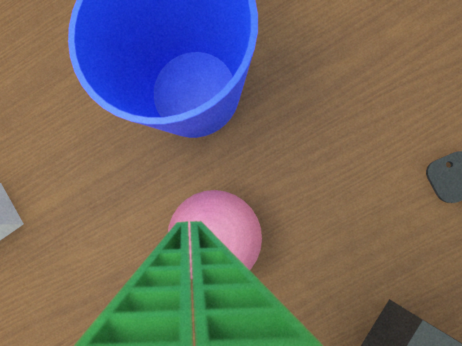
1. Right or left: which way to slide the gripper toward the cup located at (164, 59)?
left
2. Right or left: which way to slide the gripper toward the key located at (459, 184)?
right
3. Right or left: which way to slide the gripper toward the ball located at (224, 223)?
right
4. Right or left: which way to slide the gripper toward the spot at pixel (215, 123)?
right
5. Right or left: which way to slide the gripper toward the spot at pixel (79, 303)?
left
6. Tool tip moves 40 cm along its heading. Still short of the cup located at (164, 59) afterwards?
no
